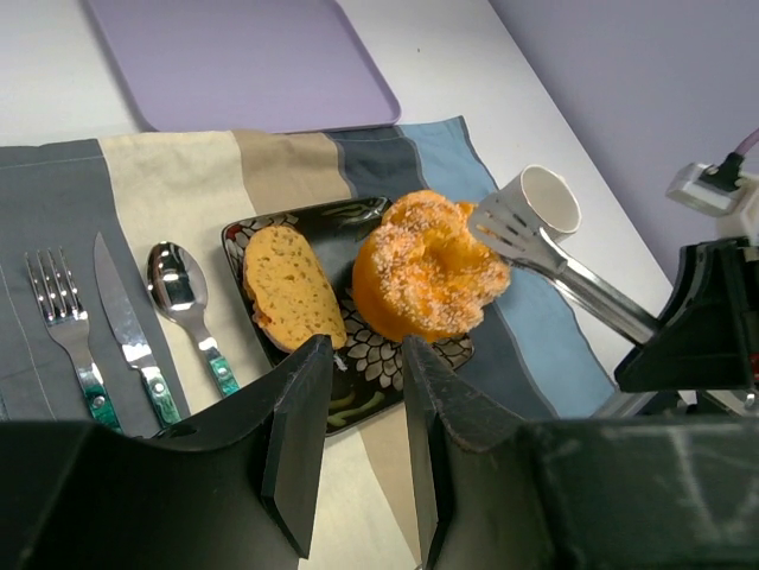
Report the distance the plate seen at (368,379) lies ahead of the fingertips along the gripper's heading. (Unit: centimeters)
10.9 centimetres
